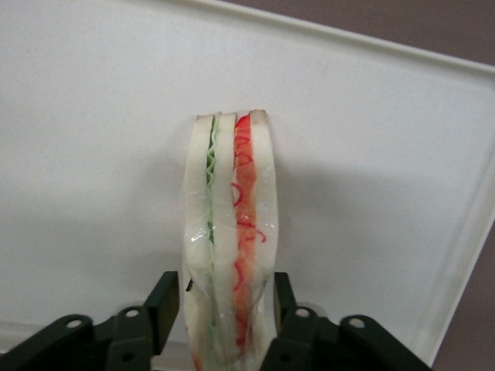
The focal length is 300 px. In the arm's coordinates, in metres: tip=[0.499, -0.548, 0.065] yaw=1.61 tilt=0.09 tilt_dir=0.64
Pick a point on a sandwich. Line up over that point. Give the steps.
Sandwich: at (232, 232)
Going straight down, the gripper lands at: (227, 285)
Gap right in the picture: about 0.004 m
Gap up in the picture: about 0.034 m
Picture right, in the arm's axes = (cos(yaw), sin(yaw)) = (cos(1.61), sin(1.61)) = (-0.039, 0.999)
Picture up, in the arm's axes = (-sin(yaw), cos(yaw)) = (-0.999, -0.039)
Move = gap right * picture right + gap up * picture up = 0.004 * (-0.039, 0.999) + 0.034 * (-0.999, -0.039) = (-0.034, 0.003) m
Target = tip + move = (0.499, -0.548) + (-0.034, 0.003) = (0.465, -0.545) m
Distance to move = sqrt((-0.034)^2 + 0.003^2) = 0.034 m
Lined up already (within 0.02 m)? 0.034 >= 0.02, so no
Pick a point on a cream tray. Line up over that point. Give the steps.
Cream tray: at (370, 155)
Going straight down, the gripper lands at: (227, 285)
Gap right in the picture: about 0.102 m
Gap up in the picture: about 0.062 m
Picture right, in the arm's axes = (cos(yaw), sin(yaw)) = (cos(1.61), sin(1.61)) = (-0.039, 0.999)
Picture up, in the arm's axes = (-sin(yaw), cos(yaw)) = (-0.999, -0.039)
Move = gap right * picture right + gap up * picture up = 0.102 * (-0.039, 0.999) + 0.062 * (-0.999, -0.039) = (-0.066, 0.099) m
Target = tip + move = (0.499, -0.548) + (-0.066, 0.099) = (0.433, -0.449) m
Distance to move = sqrt((-0.066)^2 + 0.099^2) = 0.119 m
Lined up already (within 0.02 m)? 0.119 >= 0.02, so no
